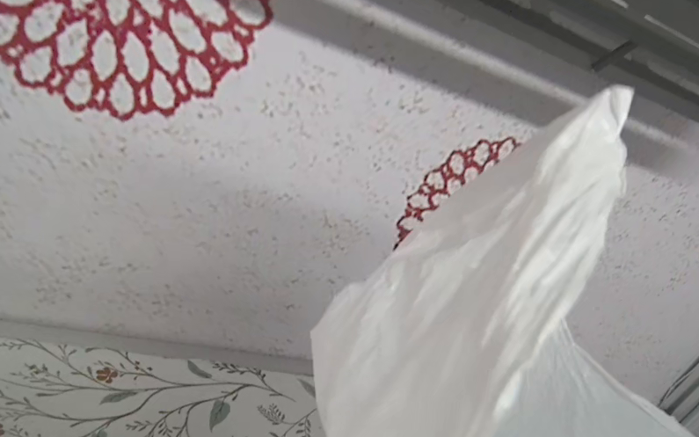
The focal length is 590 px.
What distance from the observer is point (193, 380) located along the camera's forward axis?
485 mm

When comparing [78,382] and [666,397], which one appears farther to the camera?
[666,397]

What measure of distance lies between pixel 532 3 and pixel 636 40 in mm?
64

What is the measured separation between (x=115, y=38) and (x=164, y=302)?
216 mm

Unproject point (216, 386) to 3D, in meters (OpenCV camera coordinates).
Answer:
(-0.116, 0.137, 0.491)

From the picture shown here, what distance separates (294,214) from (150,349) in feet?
0.544

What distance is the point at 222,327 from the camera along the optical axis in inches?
21.79

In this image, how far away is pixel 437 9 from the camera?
1.525 ft

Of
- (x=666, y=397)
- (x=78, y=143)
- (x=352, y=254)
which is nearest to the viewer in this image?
(x=78, y=143)

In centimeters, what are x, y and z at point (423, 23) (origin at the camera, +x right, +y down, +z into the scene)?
(5.3, -13.3, 46.8)

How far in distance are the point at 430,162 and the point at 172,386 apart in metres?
0.285

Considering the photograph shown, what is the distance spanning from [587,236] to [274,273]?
1.335ft

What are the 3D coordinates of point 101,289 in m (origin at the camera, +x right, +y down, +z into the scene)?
(-0.215, 0.059, 0.497)

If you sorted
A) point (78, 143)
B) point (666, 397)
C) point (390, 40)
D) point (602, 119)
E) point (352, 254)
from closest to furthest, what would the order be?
point (602, 119)
point (78, 143)
point (390, 40)
point (352, 254)
point (666, 397)

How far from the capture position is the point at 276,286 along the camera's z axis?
55.1 cm

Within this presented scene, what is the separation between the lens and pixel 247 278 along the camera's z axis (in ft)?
1.761

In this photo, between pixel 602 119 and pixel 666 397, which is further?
pixel 666 397

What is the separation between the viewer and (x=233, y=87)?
0.448 metres

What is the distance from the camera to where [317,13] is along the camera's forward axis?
1.443 feet

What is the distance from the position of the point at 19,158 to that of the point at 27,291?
11.3cm

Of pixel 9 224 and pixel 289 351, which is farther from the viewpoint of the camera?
pixel 289 351

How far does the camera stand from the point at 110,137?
43.8cm

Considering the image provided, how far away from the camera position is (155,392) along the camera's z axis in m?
0.459
